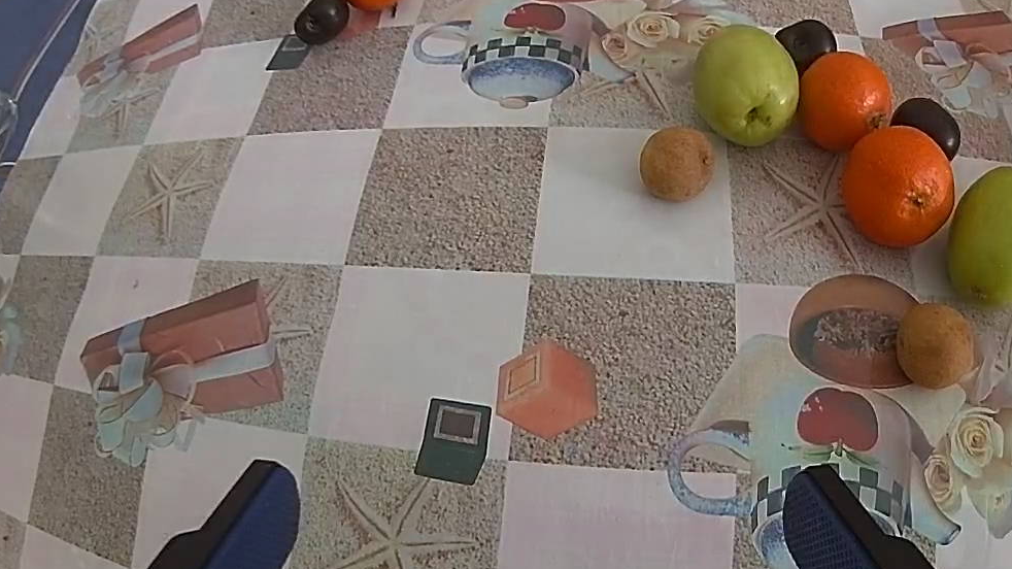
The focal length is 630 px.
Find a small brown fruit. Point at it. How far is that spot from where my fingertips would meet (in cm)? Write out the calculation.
Where the fingertips would meet: pixel (534, 449), depth ≈ 13.1 cm
Small brown fruit: pixel (676, 162), depth ≈ 19.8 cm
Forward = object depth − fingertip depth = 19.8 − 13.1 = 6.7 cm
Right of the fingertips ≈ 4.6 cm
Down from the fingertips ≈ -7.4 cm
Distance = √(forward² + right² + down²) = √(6.7² + 4.6² + (-7.4)²) = 11.0 cm
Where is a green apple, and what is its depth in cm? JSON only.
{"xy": [744, 82], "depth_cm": 19.2}
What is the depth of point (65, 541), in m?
0.183
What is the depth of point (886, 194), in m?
0.175
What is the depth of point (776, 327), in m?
0.191
